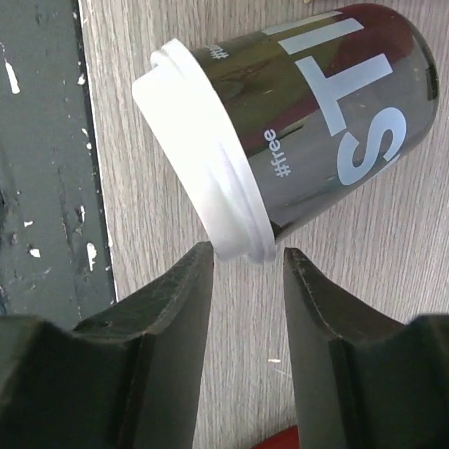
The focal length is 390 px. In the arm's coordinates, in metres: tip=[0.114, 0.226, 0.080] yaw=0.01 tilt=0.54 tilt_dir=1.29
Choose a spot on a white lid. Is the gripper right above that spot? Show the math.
White lid: pixel (175, 96)
Spot straight below the gripper: (227, 197)
Offset right in the image ≈ -0.022 m
Offset up in the image ≈ 0.060 m
Image right, in the arm's axes = (cos(yaw), sin(yaw)) = (cos(0.01), sin(0.01)) = (1.000, 0.010)
Image up, in the arm's axes = (-sin(yaw), cos(yaw)) = (-0.010, 1.000)
Move = offset right × image right + offset up × image up = -0.022 × (1.000, 0.010) + 0.060 × (-0.010, 1.000) = (-0.023, 0.060) m
New position = tip + move = (0.114, 0.226) + (-0.023, 0.060) = (0.091, 0.286) m
Distance to move = √((-0.023)² + 0.060²) = 0.064 m
Lined up (within 0.02 m)? 0.064 ≥ 0.02, so no
